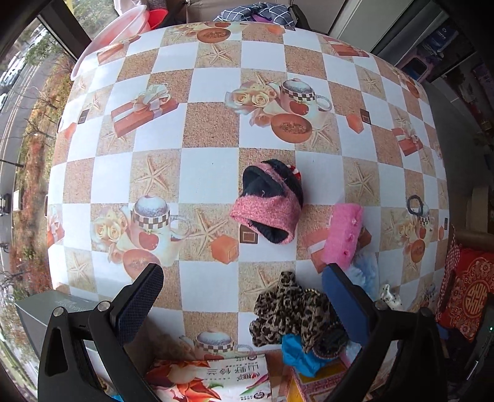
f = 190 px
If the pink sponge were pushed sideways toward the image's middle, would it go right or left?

left

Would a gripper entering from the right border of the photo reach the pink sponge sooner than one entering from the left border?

yes

